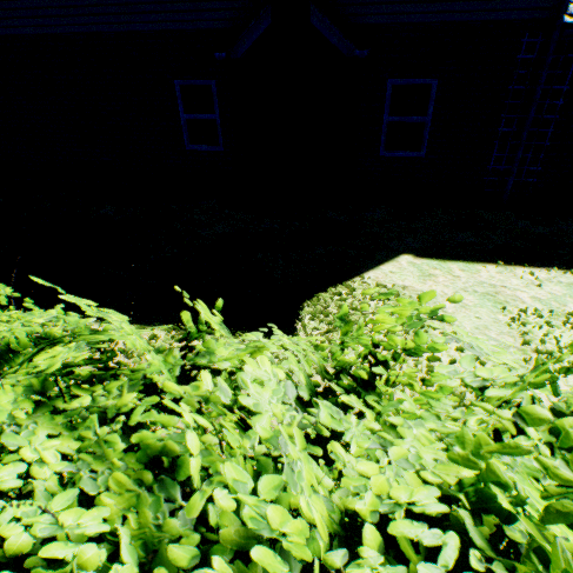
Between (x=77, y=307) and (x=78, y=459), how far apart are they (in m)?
3.18

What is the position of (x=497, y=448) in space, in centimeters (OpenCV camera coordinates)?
(67, 52, 116)

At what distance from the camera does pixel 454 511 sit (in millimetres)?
1124

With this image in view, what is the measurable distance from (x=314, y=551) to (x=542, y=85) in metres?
9.62

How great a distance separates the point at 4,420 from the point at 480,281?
6.51 metres

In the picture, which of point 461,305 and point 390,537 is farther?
point 461,305

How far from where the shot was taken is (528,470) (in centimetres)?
142

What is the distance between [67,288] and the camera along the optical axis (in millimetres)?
6566

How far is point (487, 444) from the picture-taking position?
1184 mm

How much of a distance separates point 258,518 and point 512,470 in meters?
1.04

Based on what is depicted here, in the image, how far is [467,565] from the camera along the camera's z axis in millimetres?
1072

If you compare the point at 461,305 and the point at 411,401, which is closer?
the point at 411,401

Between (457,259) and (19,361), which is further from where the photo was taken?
(457,259)

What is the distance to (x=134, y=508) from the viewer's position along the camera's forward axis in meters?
1.29

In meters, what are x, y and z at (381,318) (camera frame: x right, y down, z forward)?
(0.49, 0.17, 1.93)

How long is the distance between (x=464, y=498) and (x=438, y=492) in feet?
0.26

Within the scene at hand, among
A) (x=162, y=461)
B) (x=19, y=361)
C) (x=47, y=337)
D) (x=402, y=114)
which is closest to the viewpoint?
(x=19, y=361)

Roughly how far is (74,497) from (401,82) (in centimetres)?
926

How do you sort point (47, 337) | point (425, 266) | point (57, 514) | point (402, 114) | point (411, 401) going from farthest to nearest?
point (402, 114), point (425, 266), point (47, 337), point (411, 401), point (57, 514)

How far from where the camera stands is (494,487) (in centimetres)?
110

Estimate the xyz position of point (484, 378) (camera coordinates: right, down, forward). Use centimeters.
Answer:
(91, 43, 171)

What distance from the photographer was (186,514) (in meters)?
1.22

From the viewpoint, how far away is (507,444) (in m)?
1.15
